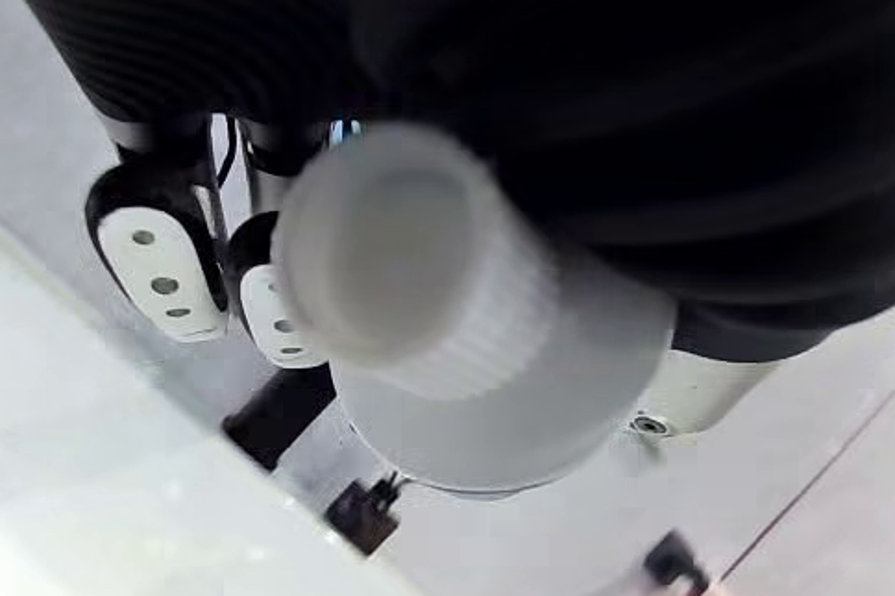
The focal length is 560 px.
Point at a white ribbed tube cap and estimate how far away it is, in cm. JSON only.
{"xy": [415, 276], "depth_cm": 5.9}
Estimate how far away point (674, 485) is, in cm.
59.0
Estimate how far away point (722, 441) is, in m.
0.598
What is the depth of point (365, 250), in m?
0.061
